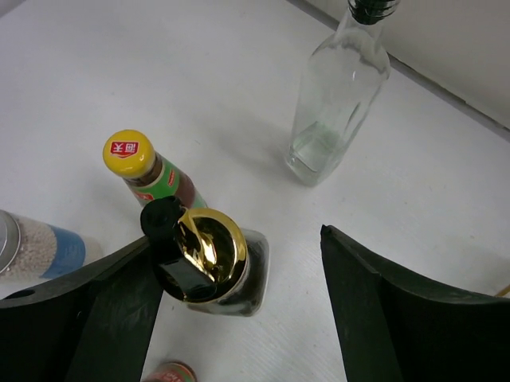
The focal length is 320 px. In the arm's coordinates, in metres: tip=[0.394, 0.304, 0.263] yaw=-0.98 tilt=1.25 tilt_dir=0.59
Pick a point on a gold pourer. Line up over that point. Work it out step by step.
Gold pourer: pixel (199, 247)
Where the gripper would land: (254, 282)
Offset right in the picture ≈ -0.012 m
Offset up in the picture ≈ -0.017 m, after correcting for the viewing angle (in raw pixels, the point is above the landing spot)
Picture right, in the arm's axes = (cos(yaw), sin(yaw)) = (cos(-0.98), sin(-0.98)) = (0.557, -0.830)
Picture up, in the arm's axes = (-sin(yaw), cos(yaw)) = (0.830, 0.557)
Move = offset right * picture right + offset up * picture up = -0.012 * (0.557, -0.830) + (-0.017) * (0.830, 0.557) = (-0.021, 0.000) m
Goal = tip + move = (0.394, 0.304) + (-0.021, 0.000) = (0.373, 0.304) m
Length of the move = sqrt((-0.021)^2 + 0.000^2) = 0.021 m
Lined up already (within 0.02 m)? 0.021 >= 0.02, so no
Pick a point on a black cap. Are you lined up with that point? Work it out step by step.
Black cap: pixel (367, 12)
Where the gripper would land: (254, 282)
Offset right in the picture ≈ 0.069 m
Offset up in the picture ≈ 0.123 m
Picture right, in the arm's axes = (cos(yaw), sin(yaw)) = (cos(-0.98), sin(-0.98)) = (0.557, -0.830)
Picture up, in the arm's axes = (-sin(yaw), cos(yaw)) = (0.830, 0.557)
Move = offset right * picture right + offset up * picture up = 0.069 * (0.557, -0.830) + 0.123 * (0.830, 0.557) = (0.141, 0.011) m
Goal = tip + move = (0.394, 0.304) + (0.141, 0.011) = (0.535, 0.315) m
Length of the move = sqrt(0.141^2 + 0.011^2) = 0.141 m
Lined up (within 0.02 m)? 0.141 >= 0.02, so no
